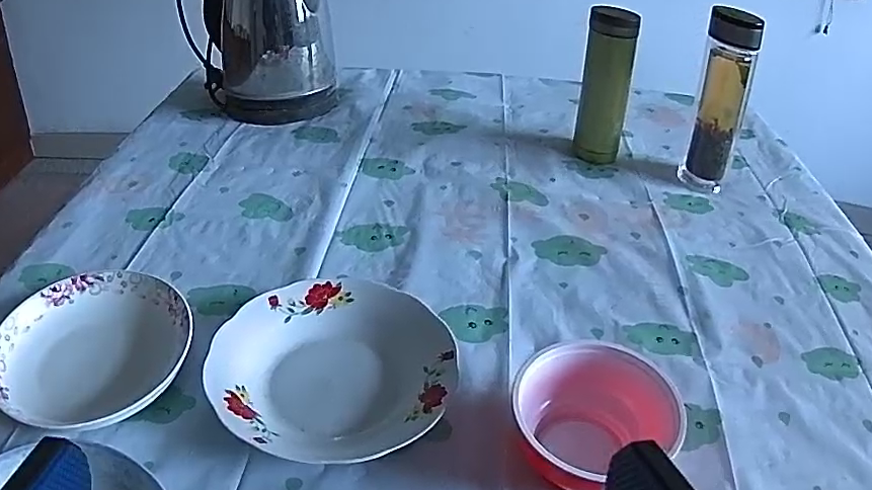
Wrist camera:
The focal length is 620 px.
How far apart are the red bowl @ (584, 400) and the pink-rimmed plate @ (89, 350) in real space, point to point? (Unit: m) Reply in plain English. Roughly 0.383m.
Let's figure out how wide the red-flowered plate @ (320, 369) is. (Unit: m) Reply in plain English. It measures about 0.176m.
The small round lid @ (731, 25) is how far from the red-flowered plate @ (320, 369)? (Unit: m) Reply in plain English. Straight line: 0.557m.
